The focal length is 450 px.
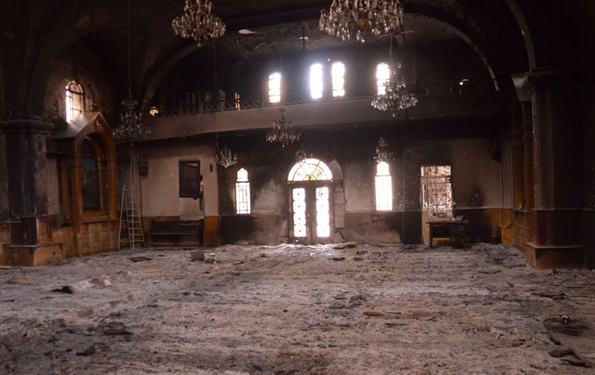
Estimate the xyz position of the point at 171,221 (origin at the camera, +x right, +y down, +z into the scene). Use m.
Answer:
(-4.24, 1.13, 15.05)

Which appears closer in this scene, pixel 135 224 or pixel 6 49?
pixel 6 49

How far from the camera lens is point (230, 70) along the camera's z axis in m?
16.0

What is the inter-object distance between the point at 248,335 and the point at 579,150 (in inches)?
276

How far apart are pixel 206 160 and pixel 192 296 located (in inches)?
335

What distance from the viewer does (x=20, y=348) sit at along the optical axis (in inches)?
178

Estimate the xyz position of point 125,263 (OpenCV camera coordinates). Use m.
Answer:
(-4.29, 1.89, 11.20)

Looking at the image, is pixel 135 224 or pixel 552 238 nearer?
pixel 552 238

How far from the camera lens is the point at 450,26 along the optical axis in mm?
12000

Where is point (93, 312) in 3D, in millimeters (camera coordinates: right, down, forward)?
(-2697, 1653, 5938)

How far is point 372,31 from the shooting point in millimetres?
7246

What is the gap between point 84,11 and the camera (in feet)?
36.6

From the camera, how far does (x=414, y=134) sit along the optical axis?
44.7 ft

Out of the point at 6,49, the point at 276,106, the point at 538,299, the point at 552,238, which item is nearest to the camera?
the point at 538,299

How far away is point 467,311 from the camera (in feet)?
18.1

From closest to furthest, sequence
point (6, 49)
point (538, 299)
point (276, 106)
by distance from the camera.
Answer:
1. point (538, 299)
2. point (6, 49)
3. point (276, 106)

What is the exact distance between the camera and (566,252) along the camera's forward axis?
8.14m

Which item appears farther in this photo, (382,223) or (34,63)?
(382,223)

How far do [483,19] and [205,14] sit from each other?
23.7ft

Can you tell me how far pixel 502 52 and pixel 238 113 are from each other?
749 cm

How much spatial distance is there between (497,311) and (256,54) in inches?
485

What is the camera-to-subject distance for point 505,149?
12680 mm

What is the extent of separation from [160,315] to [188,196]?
368 inches
